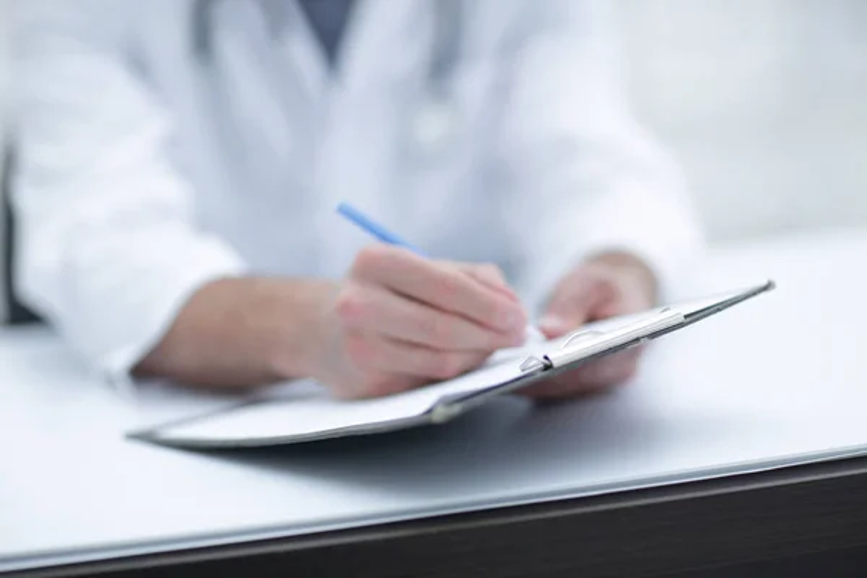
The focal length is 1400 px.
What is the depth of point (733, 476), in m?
0.598
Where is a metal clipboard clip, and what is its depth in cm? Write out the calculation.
Location: (603, 341)
Endpoints: (520, 369), (684, 315)
Apparent size = sqrt((684 - 520)**2 + (369 - 315)**2) = 173 px
True size ~ 7.4 cm
Depth = focal length * true size / apparent size = 1400 * 7.4 / 173 = 59.9 cm
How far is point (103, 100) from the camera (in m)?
0.985
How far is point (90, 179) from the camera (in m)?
0.939
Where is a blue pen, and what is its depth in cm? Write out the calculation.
Location: (400, 243)
Endpoints: (337, 205), (544, 340)
Apparent size = sqrt((544 - 337)**2 + (340 - 205)**2) = 247 px
True size ~ 12.9 cm
Depth = focal length * true size / apparent size = 1400 * 12.9 / 247 = 73.1 cm
